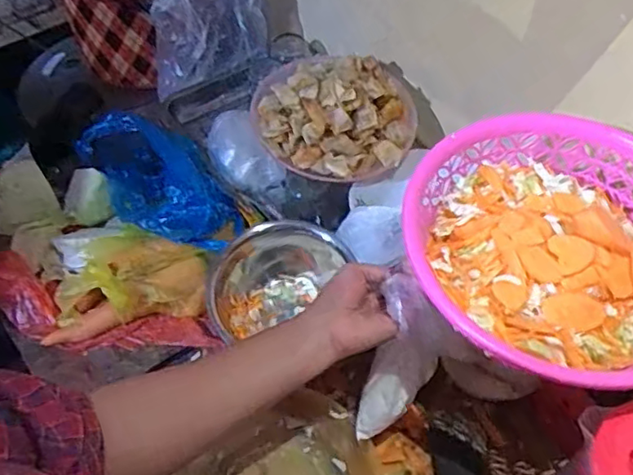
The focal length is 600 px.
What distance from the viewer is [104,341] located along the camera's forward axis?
29.27 inches

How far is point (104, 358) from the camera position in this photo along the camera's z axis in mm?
745

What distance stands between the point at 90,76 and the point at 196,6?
36.4 cm

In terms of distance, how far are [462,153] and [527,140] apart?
0.216 feet

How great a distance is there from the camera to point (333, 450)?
0.650 metres

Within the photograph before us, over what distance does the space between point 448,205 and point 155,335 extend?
400 mm

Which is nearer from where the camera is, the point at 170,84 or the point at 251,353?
the point at 251,353

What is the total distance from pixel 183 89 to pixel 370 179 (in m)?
0.434

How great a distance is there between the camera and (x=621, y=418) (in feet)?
1.484

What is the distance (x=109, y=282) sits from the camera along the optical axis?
0.738 metres

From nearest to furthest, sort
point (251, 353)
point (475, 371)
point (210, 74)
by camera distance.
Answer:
1. point (251, 353)
2. point (475, 371)
3. point (210, 74)

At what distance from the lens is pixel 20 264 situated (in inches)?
30.96

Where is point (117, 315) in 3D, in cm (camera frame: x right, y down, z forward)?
(-24.6, 9.7, 74.2)

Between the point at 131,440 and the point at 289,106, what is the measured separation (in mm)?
478

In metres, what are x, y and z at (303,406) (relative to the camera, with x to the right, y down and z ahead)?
(-0.015, 0.189, 0.671)

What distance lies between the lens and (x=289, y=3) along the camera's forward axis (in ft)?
3.211

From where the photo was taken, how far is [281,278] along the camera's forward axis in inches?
30.27

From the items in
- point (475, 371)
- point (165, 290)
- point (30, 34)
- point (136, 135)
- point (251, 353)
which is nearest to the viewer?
point (251, 353)

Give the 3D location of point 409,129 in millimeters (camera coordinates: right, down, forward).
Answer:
(121, -140, 779)

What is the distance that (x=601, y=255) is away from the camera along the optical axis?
1.691 ft

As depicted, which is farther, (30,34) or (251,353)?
(30,34)

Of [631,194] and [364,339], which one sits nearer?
[364,339]

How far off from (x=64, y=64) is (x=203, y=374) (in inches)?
38.24
